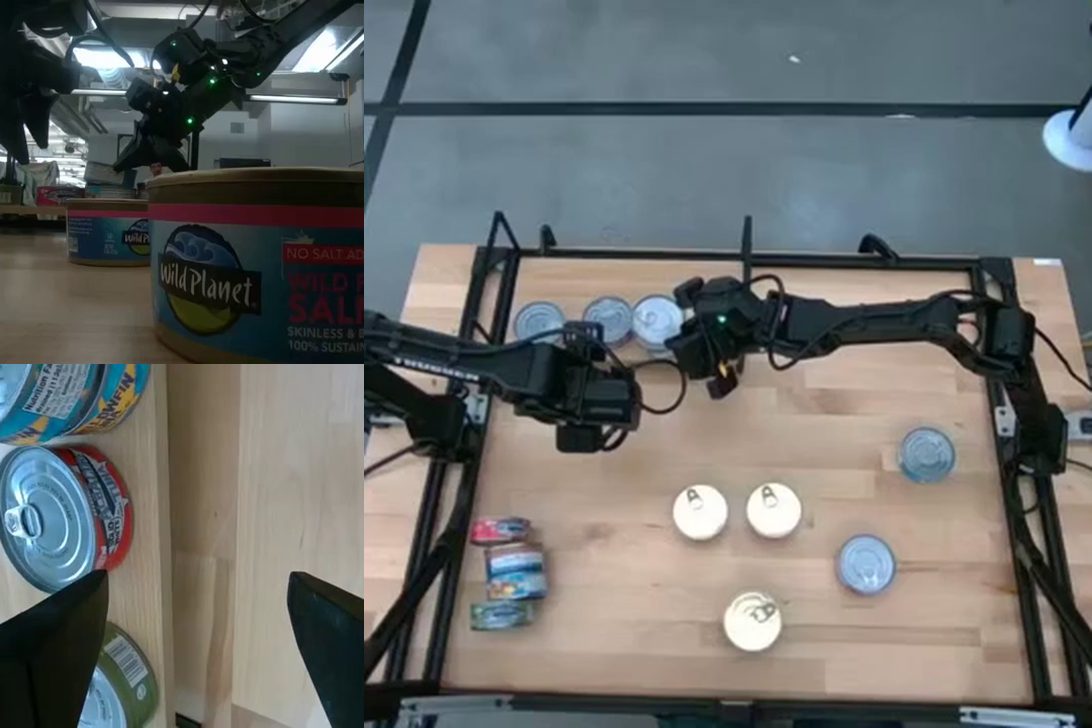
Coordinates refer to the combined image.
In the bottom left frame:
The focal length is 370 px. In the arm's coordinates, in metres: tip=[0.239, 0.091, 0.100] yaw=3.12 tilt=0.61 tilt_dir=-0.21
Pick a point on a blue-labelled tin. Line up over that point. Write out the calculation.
Blue-labelled tin: at (31, 375)
Where the gripper would land: (301, 520)
Error right in the image ≈ -0.070 m
Error up in the image ≈ 0.065 m
Image right, in the arm's axes = (cos(yaw), sin(yaw)) = (cos(3.12), sin(3.12)) = (-1.000, 0.022)
Image up, in the arm's axes = (-sin(yaw), cos(yaw)) = (-0.022, -1.000)
Move = error right × image right + error up × image up = -0.070 × (-1.000, 0.022) + 0.065 × (-0.022, -1.000) = (0.069, -0.067) m
New position = tip + move = (0.239, 0.091) + (0.069, -0.067) = (0.308, 0.024) m
Distance to move = √(0.069² + (-0.067)²) = 0.096 m
Lined up before the move (within 0.02 m)? 0.096 ≥ 0.02, so no
